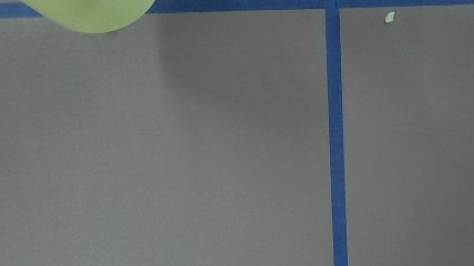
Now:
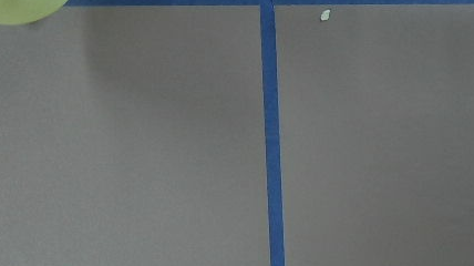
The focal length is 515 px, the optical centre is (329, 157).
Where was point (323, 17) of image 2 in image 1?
[388, 19]
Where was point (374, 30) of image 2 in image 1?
[439, 31]
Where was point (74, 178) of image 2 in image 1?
[148, 179]
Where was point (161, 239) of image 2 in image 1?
[228, 238]
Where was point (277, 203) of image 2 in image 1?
[341, 204]
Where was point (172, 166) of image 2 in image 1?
[239, 167]
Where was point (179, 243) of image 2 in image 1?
[246, 242]
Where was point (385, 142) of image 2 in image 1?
[450, 144]
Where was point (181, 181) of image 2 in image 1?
[248, 181]
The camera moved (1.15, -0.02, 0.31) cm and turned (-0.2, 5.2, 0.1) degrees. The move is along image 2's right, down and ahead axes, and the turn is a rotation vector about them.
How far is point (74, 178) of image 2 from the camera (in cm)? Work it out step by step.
Match in image 1: (148, 179)
Lens distortion: small
Without the rotation = (148, 179) rotated by (0.2, -5.2, -0.1) degrees = (94, 178)
Disparity in x = 94 - 74 = 20 px
Pixels from centre = 94 - 329 = -235 px
Depth = (focal length * move right - pixels from centre * move ahead) / disparity = (515 * 1.15 - (-235) * 0.31) / 20 = (592.25 - (-72.85)) / 20 = 665.1 / 20 = 33.3 cm
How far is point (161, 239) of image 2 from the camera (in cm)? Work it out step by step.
Match in image 1: (228, 238)
Lens distortion: small
Without the rotation = (228, 238) rotated by (0.2, -5.2, -0.1) degrees = (179, 238)
Disparity in x = 179 - 161 = 18 px
Pixels from centre = 179 - 329 = -150 px
Depth = (focal length * move right - pixels from centre * move ahead) / disparity = (515 * 1.15 - (-150) * 0.31) / 18 = (592.25 - (-46.5)) / 18 = 638.75 / 18 = 35.5 cm
